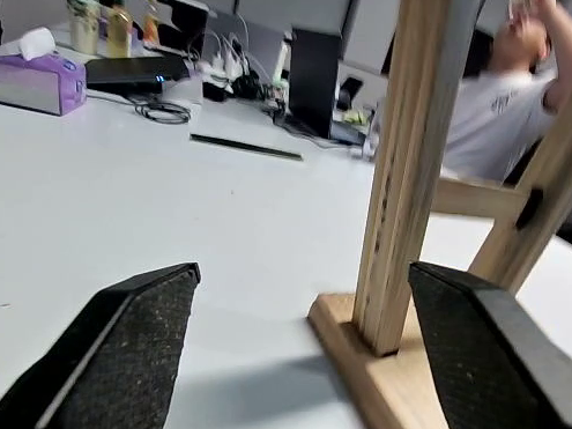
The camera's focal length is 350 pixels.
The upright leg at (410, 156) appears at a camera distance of 18 cm.
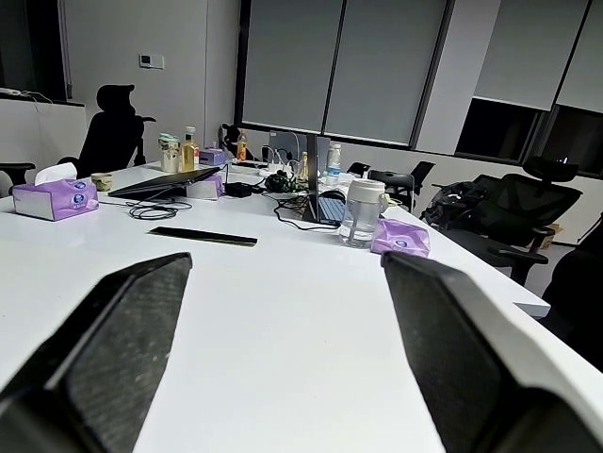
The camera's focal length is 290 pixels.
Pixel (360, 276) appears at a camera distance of 52 cm.
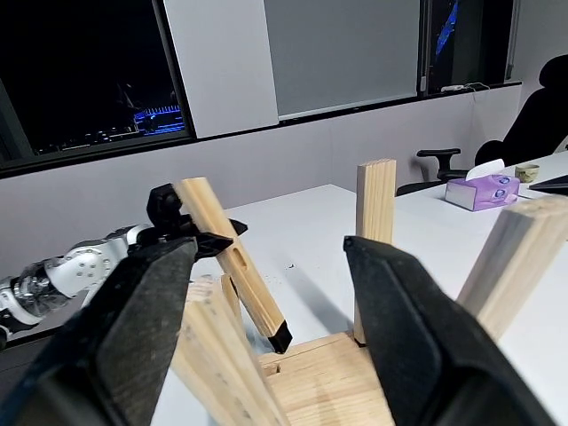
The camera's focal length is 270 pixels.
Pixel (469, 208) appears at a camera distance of 66 cm.
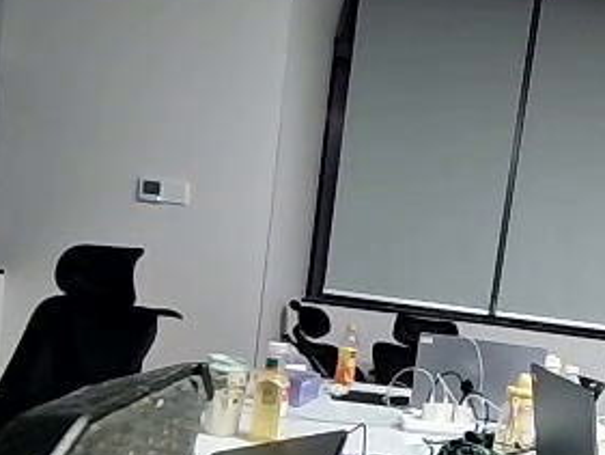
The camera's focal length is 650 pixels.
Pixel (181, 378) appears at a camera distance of 9 cm.
